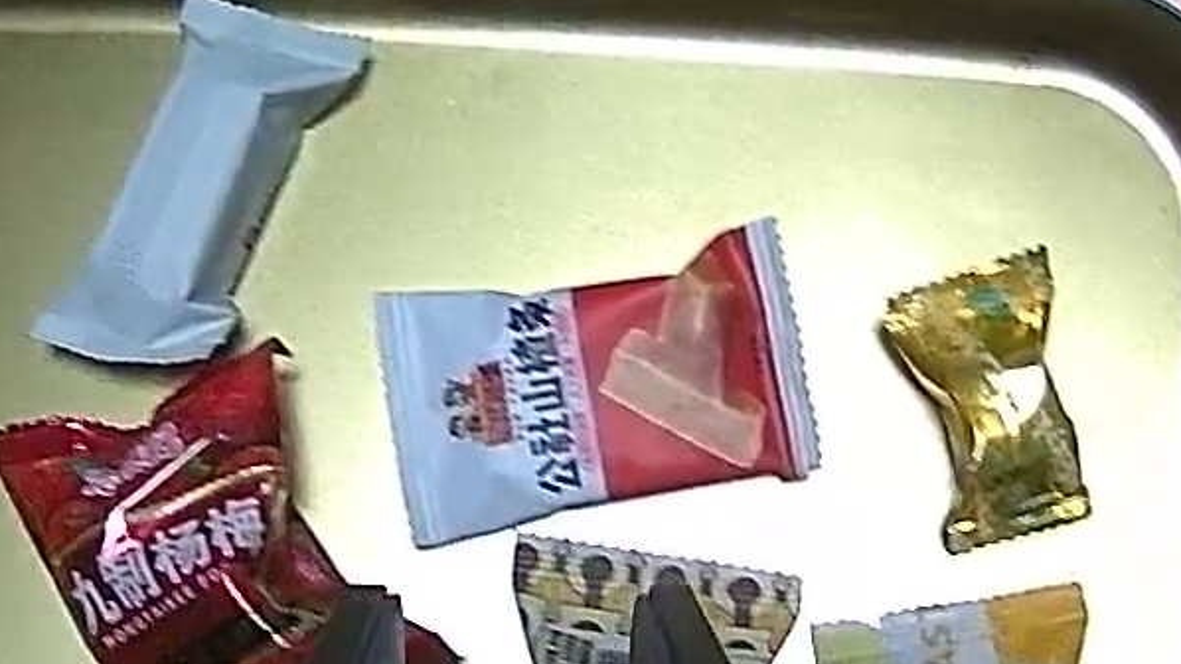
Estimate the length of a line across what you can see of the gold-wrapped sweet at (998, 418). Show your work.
True size ≈ 4.9 cm
Edge pixels: (958, 276), (1031, 531)
Apparent size = √((1031 − 958)² + (531 − 276)²) = 265 px
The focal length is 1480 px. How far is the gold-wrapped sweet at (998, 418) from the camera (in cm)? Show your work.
Depth = focal length × true size / apparent size = 1480 × 4.9 / 265 = 27.4 cm
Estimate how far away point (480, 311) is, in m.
0.271
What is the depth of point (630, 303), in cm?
26.7
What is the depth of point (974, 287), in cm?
26.4
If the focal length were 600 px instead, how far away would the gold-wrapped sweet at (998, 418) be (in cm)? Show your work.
Depth = focal length × true size / apparent size = 600 × 4.9 / 265 = 11.1 cm
